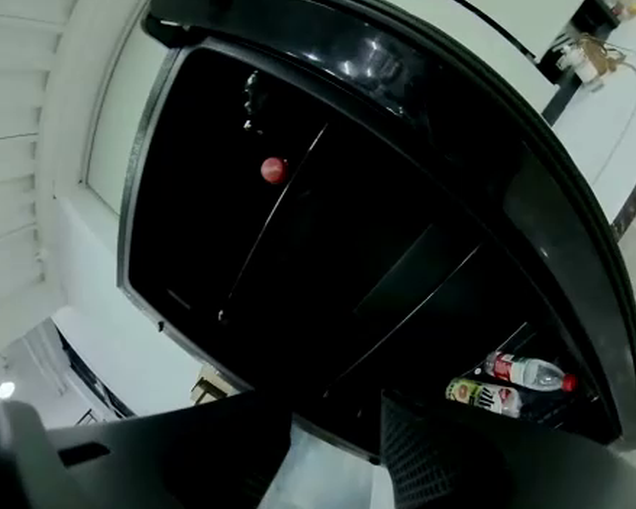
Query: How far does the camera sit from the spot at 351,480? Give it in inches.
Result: 26.6 in
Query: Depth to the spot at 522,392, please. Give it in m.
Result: 0.309 m
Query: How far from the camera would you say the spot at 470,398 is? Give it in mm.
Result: 367 mm
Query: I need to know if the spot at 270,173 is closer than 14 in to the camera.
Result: Yes
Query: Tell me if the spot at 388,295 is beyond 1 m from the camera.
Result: No
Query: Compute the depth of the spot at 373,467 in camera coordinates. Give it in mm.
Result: 773 mm
